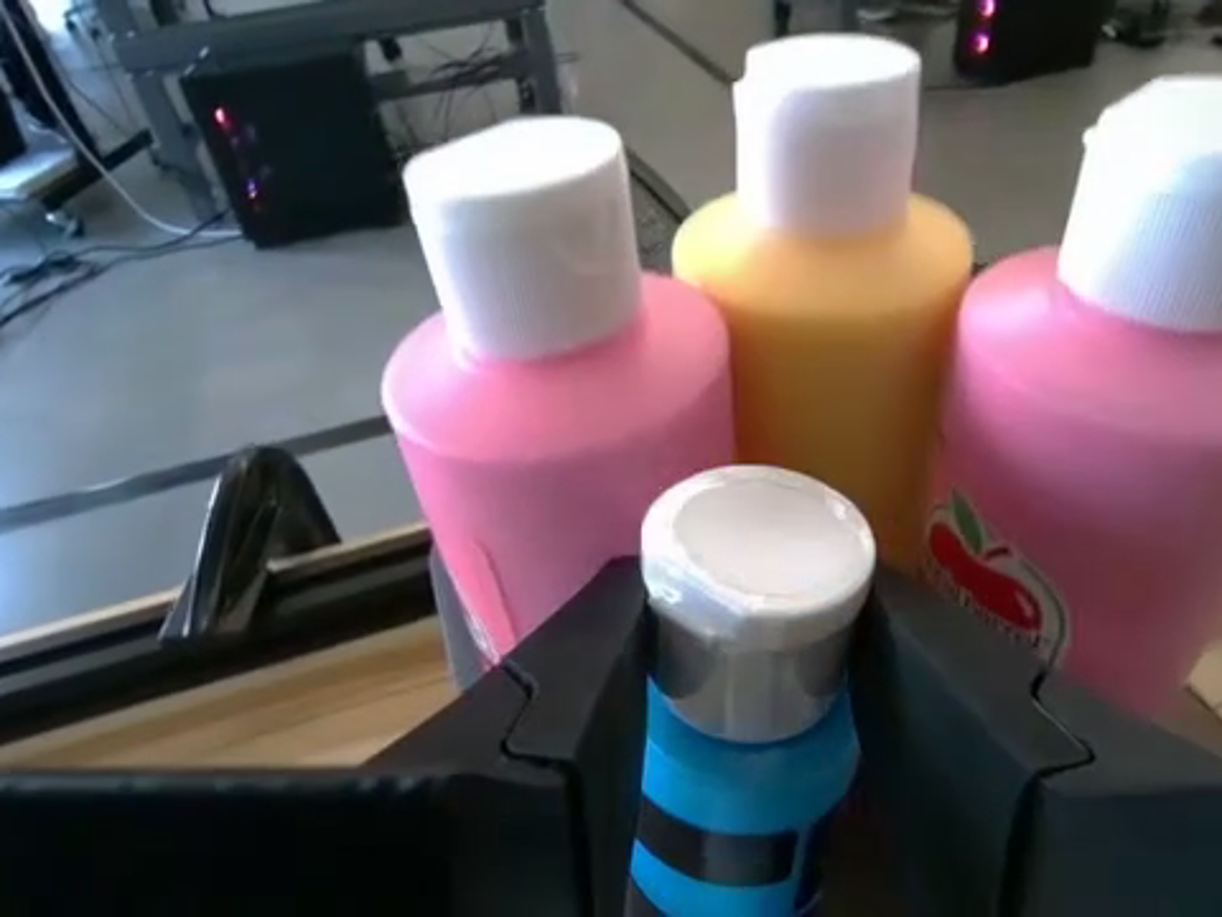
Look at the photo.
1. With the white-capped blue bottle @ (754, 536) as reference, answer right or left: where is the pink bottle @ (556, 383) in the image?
left
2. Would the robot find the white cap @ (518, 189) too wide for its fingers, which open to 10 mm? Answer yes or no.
Yes.
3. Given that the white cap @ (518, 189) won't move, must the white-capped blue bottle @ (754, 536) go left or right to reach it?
left
